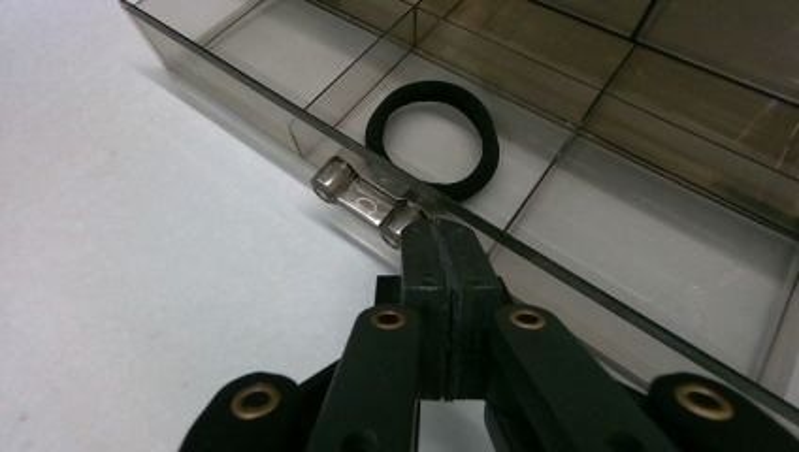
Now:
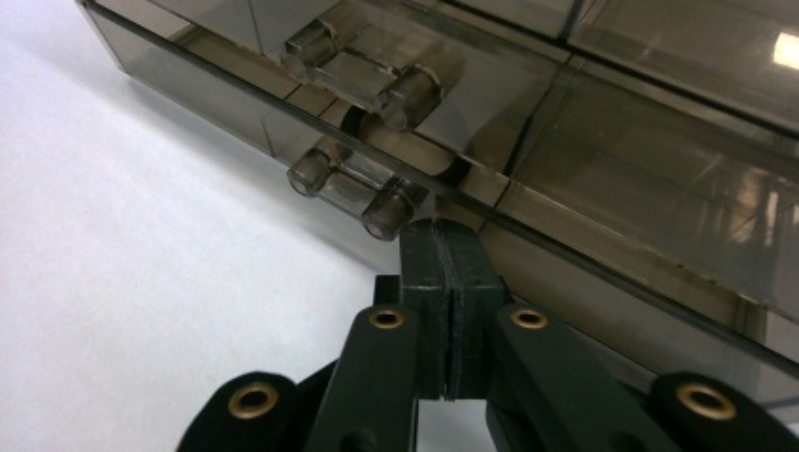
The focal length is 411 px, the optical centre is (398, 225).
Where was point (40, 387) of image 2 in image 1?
[244, 212]
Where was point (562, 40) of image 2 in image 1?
on the gripper
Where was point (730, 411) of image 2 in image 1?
on the gripper
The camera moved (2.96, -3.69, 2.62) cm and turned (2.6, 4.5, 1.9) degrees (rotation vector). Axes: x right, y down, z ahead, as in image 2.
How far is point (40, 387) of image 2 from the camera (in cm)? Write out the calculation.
Match in image 1: (244, 212)
Lens distortion: small
With the camera's turn undone = (244, 212) rotated by (-2.6, -4.5, -1.9) degrees = (206, 236)
Disparity in x = 206 - 40 = 166 px
Pixels from centre = 206 - 398 = -192 px
Depth = (focal length * move right - pixels from centre * move ahead) / disparity = (411 * 2.96 - (-192) * 2.62) / 166 = (1216.56 - (-503.04)) / 166 = 1719.6 / 166 = 10.4 cm
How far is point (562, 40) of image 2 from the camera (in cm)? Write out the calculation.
Match in image 1: it moves with the camera, so can't triangulate
Depth by eye ≈ 6.4 cm
